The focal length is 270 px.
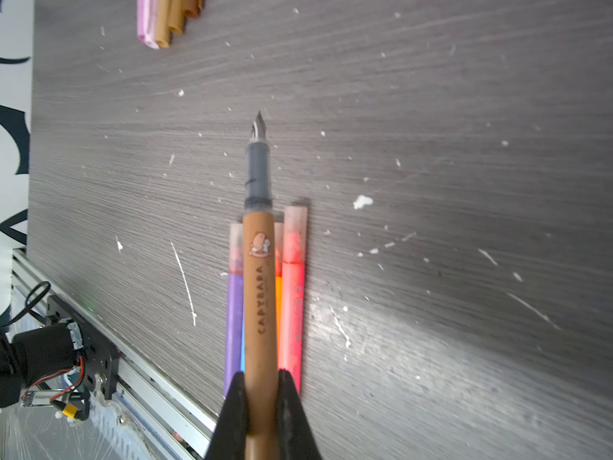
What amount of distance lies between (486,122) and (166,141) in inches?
9.89

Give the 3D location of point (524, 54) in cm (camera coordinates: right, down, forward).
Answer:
(9.7, -7.4, 13.7)

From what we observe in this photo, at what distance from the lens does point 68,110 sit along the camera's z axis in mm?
345

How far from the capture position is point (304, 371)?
0.607 ft

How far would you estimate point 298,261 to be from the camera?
17.3cm

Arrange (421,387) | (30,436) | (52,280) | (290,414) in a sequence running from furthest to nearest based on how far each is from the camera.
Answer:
1. (30,436)
2. (52,280)
3. (421,387)
4. (290,414)

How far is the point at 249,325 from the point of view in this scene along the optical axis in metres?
0.078

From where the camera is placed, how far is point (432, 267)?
0.504 ft

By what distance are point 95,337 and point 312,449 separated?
0.367m

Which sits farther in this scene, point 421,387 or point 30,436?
point 30,436

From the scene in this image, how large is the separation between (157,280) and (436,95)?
0.274 metres

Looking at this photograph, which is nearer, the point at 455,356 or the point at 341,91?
the point at 455,356

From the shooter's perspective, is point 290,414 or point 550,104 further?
point 550,104

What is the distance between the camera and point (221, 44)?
0.704ft

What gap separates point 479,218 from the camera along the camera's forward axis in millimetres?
145

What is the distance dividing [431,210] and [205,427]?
0.825 feet

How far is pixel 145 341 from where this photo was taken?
0.270m

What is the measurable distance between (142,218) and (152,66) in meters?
0.149

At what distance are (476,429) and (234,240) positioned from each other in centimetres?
17.1

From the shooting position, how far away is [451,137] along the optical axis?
149 mm

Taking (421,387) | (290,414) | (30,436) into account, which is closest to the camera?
(290,414)

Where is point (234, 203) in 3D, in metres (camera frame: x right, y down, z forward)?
(-0.061, -0.020, 0.212)

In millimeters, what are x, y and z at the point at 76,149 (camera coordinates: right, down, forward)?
(-331, -108, 336)
